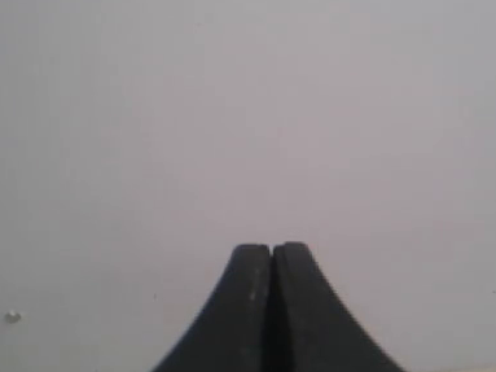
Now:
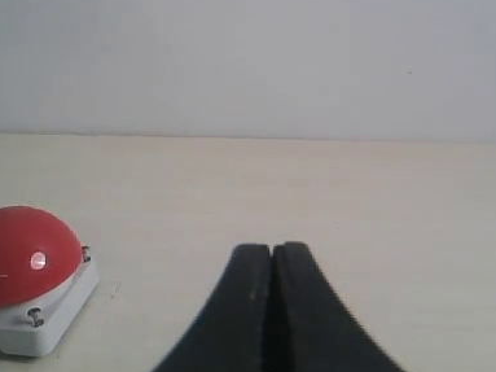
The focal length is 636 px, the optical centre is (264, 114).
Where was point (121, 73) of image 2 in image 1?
hidden
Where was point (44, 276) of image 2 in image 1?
out of view
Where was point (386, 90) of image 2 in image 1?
[483, 317]
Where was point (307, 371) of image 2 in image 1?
on the gripper
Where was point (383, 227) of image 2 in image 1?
out of view
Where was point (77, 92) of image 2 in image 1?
hidden
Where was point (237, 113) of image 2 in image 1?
hidden
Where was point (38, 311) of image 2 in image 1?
out of view
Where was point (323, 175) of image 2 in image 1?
out of view
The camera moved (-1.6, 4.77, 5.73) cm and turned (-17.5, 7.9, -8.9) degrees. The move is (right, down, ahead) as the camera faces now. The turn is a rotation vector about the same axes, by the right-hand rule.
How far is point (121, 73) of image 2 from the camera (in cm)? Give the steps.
Match in image 1: hidden, so can't triangulate
Depth by eye ≈ 67.3 cm
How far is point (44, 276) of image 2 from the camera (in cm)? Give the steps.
Match in image 1: out of view, so can't triangulate
Depth by eye ≈ 40.1 cm
